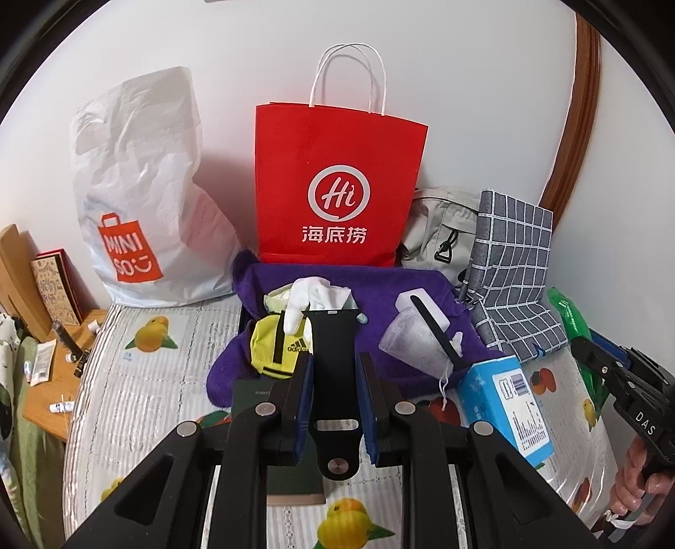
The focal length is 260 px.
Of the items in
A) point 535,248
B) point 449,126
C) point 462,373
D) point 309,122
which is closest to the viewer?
point 309,122

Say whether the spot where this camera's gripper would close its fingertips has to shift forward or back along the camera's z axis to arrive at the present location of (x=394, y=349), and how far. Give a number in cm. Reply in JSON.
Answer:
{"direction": "forward", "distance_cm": 19.2}

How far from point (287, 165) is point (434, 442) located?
32.6 centimetres

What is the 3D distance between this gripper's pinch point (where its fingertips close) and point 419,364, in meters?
0.212

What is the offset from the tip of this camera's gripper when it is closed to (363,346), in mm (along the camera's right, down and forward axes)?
(42, 38, 217)

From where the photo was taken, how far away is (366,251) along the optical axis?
0.408 metres

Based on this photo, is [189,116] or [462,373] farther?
[462,373]

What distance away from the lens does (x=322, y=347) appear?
0.128 metres

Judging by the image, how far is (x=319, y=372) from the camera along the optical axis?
0.400ft

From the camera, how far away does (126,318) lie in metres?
0.314

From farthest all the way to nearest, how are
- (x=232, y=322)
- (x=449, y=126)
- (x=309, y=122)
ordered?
1. (x=449, y=126)
2. (x=232, y=322)
3. (x=309, y=122)

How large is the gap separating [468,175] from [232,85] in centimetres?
48.8

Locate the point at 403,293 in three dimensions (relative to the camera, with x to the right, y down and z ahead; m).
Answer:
(0.109, 0.000, 0.396)

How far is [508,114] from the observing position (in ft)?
1.175

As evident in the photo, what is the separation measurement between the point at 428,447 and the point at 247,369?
9.80 inches

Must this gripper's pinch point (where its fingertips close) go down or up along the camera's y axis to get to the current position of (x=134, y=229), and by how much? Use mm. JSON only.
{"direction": "up", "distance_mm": 106}

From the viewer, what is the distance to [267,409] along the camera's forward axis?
0.078m

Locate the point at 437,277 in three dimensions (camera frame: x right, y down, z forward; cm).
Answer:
(18.3, -2.8, 43.1)

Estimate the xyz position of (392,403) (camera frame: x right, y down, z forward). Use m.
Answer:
(0.021, 0.039, 0.084)

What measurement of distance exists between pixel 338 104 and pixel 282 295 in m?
0.323

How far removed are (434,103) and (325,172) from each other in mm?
273

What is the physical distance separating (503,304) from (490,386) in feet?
0.839

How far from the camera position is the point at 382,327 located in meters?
0.376

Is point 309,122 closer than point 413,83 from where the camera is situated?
Yes

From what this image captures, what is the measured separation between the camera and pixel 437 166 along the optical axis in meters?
0.443

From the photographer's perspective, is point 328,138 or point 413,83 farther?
point 413,83

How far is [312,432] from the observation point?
110mm
